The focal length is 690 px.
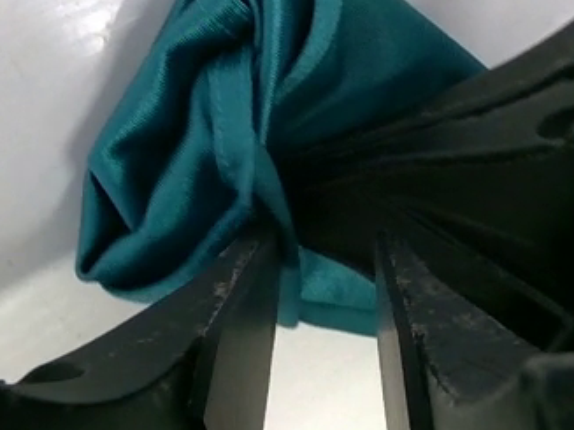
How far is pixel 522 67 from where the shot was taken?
0.459ft

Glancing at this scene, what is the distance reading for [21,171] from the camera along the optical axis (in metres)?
0.148

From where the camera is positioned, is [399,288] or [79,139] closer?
[399,288]

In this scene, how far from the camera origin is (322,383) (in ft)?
0.756

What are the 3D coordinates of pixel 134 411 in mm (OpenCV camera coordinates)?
(-14, 18, 66)

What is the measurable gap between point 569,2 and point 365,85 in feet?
0.329

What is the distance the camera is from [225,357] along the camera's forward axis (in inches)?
4.00

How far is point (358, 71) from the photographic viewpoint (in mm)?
166

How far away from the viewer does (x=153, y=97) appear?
14.6cm

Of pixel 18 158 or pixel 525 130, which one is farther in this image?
pixel 18 158

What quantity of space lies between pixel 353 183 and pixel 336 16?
37 millimetres

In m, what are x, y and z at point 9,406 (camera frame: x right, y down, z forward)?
(-0.017, 0.011, 0.044)

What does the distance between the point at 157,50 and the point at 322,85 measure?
3.9cm

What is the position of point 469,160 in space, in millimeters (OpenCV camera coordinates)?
(36, -11, 134)

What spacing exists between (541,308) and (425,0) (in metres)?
0.092

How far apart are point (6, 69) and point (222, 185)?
48 millimetres

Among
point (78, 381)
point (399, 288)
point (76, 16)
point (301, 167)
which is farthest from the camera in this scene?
point (301, 167)

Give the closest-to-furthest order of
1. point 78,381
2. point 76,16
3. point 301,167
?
point 78,381
point 76,16
point 301,167

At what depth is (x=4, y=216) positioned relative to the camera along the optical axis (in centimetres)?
15.0

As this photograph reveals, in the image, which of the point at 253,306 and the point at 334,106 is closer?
the point at 253,306

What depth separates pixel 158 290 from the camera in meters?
0.158

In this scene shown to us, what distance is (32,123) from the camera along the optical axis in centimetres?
14.4

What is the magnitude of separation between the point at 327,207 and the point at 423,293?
6.0cm
